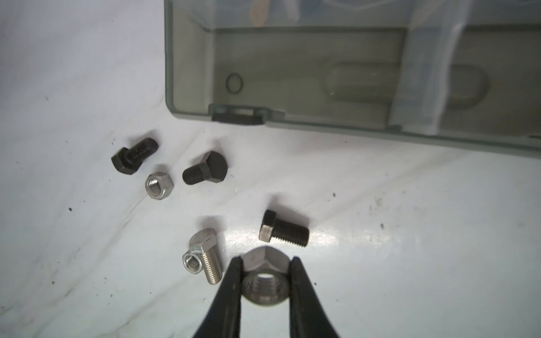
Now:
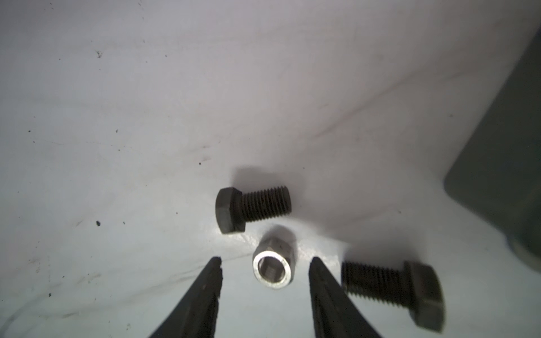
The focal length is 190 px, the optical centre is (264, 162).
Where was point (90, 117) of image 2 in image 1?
[49, 138]
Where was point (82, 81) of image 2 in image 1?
[40, 117]
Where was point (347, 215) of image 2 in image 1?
[185, 143]
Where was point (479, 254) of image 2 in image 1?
[241, 140]
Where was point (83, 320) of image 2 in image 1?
[76, 291]
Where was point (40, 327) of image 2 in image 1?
[50, 314]
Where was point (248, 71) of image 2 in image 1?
[118, 82]
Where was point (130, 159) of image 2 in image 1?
[76, 156]
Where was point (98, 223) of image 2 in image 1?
[68, 208]
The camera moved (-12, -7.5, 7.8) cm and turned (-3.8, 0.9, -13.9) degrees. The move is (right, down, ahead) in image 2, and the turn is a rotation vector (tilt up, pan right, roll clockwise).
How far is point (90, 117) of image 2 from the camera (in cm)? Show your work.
Same point in image 1: (49, 138)
Lens distortion: small
Corrected for the turn = (49, 138) rotated by (3.8, -0.9, 13.9) degrees = (52, 71)
Parallax in y = 71 - 117 = -46 px
Pixels from centre = 71 - 162 = -91 px
Depth = (focal length * move down - pixels from centre * move ahead) / parallax = (190 * (-7.5) - (-91) * 7.8) / (-46) = (-1425 - (-709.8)) / (-46) = -715.2 / (-46) = 15.5 cm
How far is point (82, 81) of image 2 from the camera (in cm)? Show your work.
Same point in image 1: (40, 117)
Lens distortion: small, but non-square pixels can throw off triangulation
Estimated depth ≈ 14.9 cm
